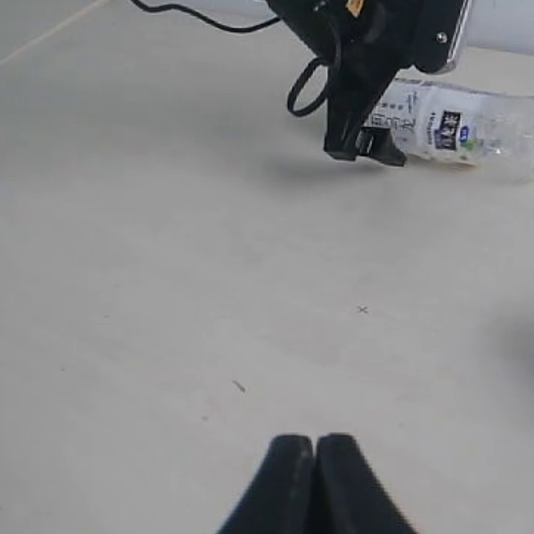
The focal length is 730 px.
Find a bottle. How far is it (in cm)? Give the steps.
Location: (438, 121)
Edge pixels: (458, 161), (467, 89)
Span in the image = sqrt((467 - 458)**2 + (161 - 89)**2) = 73 px
Actual span ~ 5.7 cm
Distance from the camera = focal length * actual span / span in the image = 730 * 5.7 / 73 = 57.0 cm
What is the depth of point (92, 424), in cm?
50.4
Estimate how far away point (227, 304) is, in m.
0.561
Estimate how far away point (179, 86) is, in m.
0.814
